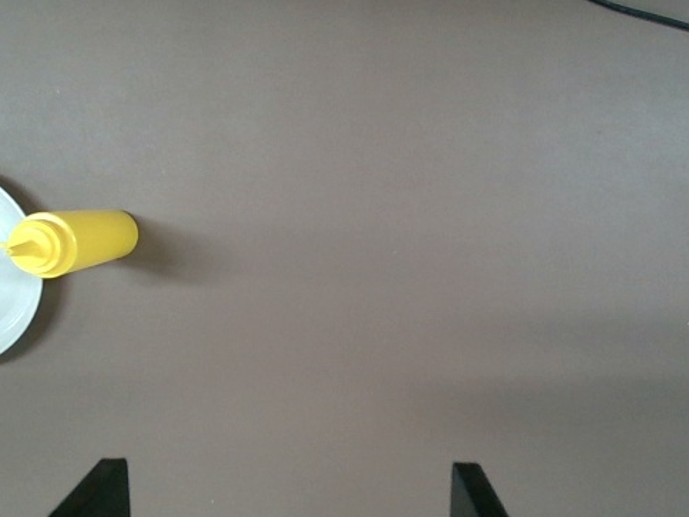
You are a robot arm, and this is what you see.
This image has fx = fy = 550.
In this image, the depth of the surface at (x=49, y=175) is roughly 52.4 centimeters.
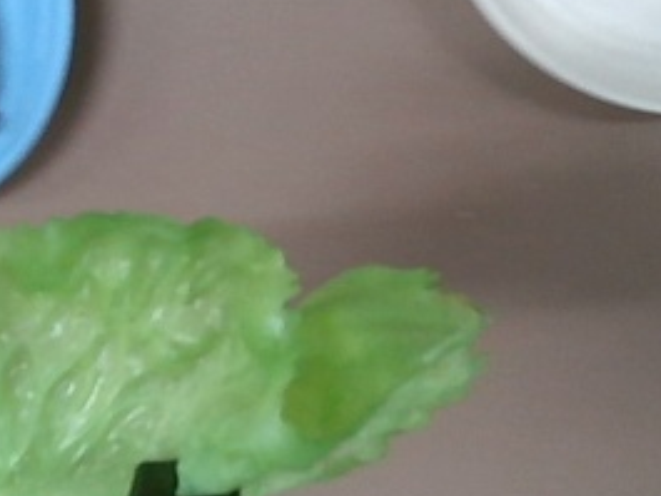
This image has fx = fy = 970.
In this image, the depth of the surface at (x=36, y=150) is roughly 41.0 centimeters.
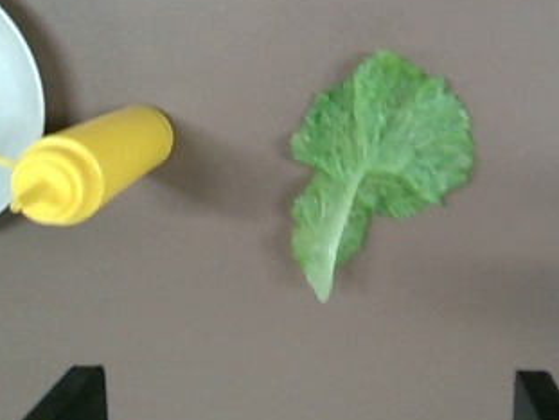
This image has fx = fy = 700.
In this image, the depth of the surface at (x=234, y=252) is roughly 52.8 centimeters.
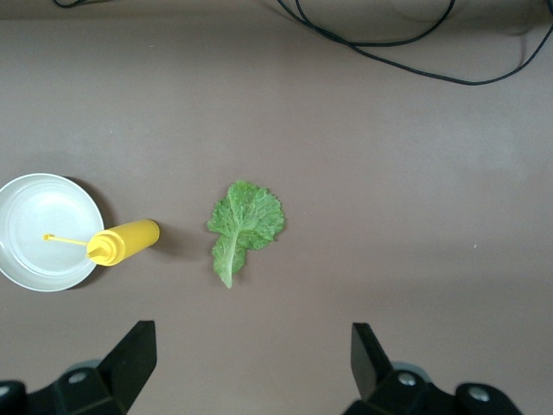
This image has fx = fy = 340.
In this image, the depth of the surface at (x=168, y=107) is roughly 55.8 centimeters.
